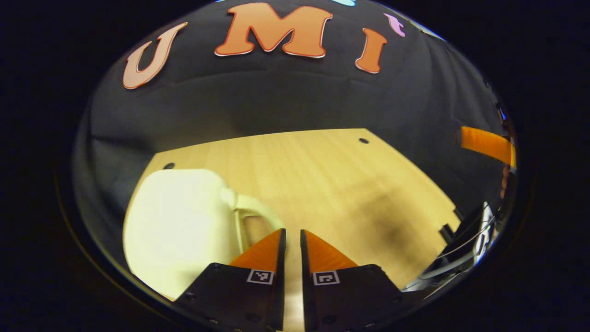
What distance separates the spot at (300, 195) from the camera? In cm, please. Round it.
35 cm

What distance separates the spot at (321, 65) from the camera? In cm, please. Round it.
41 cm

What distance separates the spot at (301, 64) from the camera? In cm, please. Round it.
39 cm

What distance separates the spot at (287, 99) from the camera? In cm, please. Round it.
50 cm

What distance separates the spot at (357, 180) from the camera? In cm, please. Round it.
40 cm

